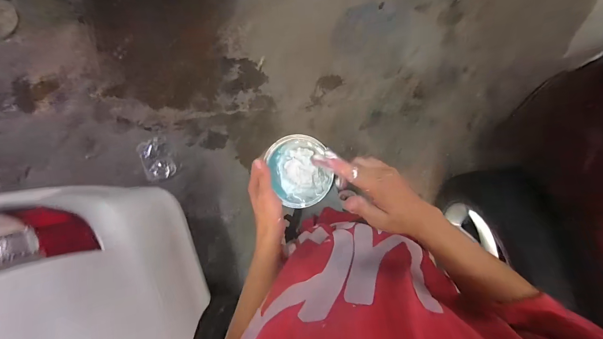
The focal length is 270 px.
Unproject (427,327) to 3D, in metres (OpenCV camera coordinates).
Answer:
(0.120, 0.152, 0.259)

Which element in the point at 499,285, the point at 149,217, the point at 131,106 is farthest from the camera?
the point at 131,106

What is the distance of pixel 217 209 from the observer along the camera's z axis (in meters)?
1.478

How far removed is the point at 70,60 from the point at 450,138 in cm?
210.1

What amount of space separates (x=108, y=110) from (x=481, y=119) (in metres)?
2.054

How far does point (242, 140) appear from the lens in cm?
145.1

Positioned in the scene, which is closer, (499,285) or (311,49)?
(499,285)

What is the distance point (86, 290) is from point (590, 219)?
47.69 inches

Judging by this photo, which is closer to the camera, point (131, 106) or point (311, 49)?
point (311, 49)

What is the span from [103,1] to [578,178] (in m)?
2.065

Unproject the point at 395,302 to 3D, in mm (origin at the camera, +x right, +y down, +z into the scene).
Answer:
(106, 150, 304)

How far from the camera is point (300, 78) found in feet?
4.568

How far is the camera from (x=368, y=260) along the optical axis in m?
0.420

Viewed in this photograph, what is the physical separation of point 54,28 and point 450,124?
2193 millimetres

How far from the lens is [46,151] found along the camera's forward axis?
1.549 m

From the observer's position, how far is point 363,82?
134.5cm

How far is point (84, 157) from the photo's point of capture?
155.5 centimetres

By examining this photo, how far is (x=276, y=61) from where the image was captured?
144.0 cm

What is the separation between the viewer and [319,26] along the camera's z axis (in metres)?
1.351

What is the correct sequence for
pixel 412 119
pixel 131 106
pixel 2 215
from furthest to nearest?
pixel 131 106, pixel 412 119, pixel 2 215

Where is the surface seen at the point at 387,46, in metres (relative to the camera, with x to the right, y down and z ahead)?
(0.418, -0.596, 1.307)

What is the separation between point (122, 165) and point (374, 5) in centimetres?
161.6

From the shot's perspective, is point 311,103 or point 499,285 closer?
point 499,285
